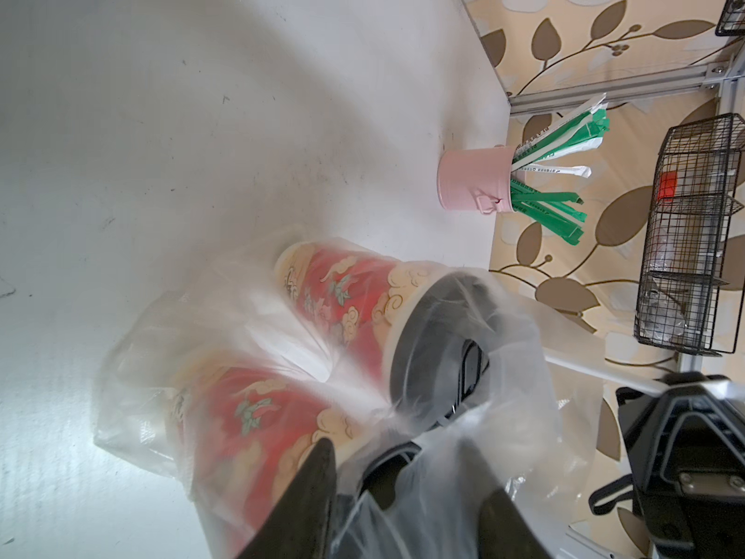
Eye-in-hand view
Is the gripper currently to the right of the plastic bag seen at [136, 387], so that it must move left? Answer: Yes.
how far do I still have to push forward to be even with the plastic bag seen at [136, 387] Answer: I'd say 8.3 cm.
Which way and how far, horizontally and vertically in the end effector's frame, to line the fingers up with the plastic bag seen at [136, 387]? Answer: It's 16.5 cm to the left and 5.7 cm down in the gripper's frame.
